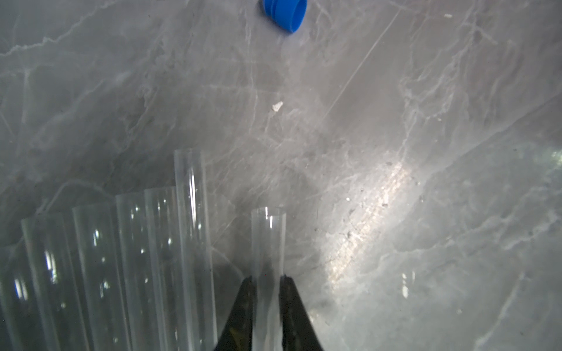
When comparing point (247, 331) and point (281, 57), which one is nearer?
point (247, 331)

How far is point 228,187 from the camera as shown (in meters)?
0.109

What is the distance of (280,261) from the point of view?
4.26 inches

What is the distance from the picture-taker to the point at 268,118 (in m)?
0.108

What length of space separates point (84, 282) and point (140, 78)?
115 millimetres

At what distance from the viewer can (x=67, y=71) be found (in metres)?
0.114

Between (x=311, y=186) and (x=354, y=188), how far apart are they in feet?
0.077

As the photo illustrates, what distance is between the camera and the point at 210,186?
0.110 meters

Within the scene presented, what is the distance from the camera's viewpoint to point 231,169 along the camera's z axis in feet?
0.358

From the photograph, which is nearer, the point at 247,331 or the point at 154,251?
the point at 247,331

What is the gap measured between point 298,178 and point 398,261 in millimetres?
67

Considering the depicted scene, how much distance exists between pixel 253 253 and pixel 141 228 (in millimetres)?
64

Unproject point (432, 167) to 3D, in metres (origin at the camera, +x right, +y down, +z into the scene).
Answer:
(0.083, -0.004, 0.103)

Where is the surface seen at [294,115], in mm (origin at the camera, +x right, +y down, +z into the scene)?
(10, -31, 107)

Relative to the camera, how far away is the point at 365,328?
10.5cm

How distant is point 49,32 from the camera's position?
0.115 m

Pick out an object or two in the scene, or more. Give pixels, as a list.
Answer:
- clear tube [268, 237]
